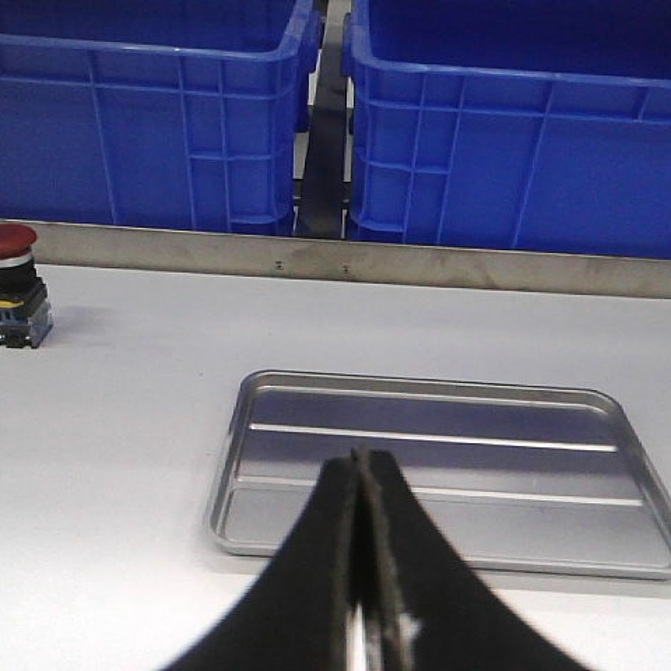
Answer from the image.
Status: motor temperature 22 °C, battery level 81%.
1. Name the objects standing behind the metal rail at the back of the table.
Blue plastic crates
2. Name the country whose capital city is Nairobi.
Kenya
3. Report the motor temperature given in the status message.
22 °C
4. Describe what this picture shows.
A black gripper points toward a shallow metal tray on a white table, with a red-topped device at the left and blue plastic crates behind.
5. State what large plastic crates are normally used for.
They are used for storing and carrying things.
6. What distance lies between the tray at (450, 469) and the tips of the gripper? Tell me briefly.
Around 27.6 cm, I'd say.
